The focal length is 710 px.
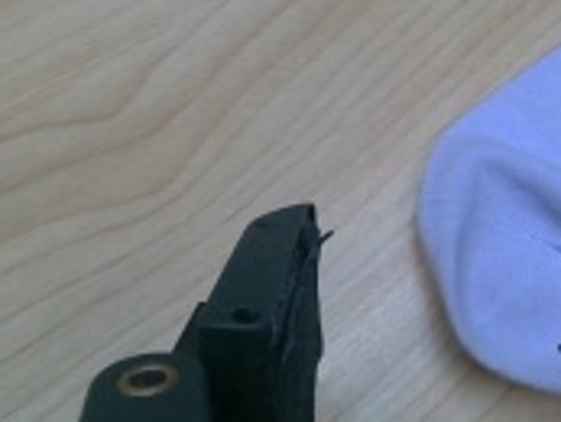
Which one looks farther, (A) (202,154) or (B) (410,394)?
(A) (202,154)

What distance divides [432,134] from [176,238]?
6.5cm

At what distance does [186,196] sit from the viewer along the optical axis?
0.165 metres

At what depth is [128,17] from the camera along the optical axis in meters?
0.191

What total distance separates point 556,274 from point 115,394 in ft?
0.353

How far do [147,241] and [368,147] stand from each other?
5.5cm

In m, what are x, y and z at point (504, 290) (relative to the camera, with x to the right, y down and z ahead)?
(0.048, 0.017, 0.145)

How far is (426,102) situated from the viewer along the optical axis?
17.4 cm

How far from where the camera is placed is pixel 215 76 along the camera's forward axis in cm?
18.1

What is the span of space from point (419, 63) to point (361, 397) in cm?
8.7

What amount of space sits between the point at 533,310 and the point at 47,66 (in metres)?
0.131

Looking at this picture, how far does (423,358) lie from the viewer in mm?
143

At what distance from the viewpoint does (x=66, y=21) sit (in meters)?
0.192

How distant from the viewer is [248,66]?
18.2cm

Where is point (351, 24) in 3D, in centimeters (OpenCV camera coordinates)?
(1.9, -4.9, 18.7)

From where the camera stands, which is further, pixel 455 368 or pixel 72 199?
pixel 72 199

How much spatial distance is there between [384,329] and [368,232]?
2.3cm

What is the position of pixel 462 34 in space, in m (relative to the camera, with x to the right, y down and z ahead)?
(0.049, -0.047, 0.183)

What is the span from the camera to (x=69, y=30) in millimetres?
190

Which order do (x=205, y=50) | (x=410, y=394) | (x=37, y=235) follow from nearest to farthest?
1. (x=410, y=394)
2. (x=37, y=235)
3. (x=205, y=50)

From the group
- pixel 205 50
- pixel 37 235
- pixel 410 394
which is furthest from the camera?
pixel 205 50

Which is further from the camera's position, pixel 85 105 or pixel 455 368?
pixel 85 105

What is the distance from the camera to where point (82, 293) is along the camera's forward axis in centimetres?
15.5
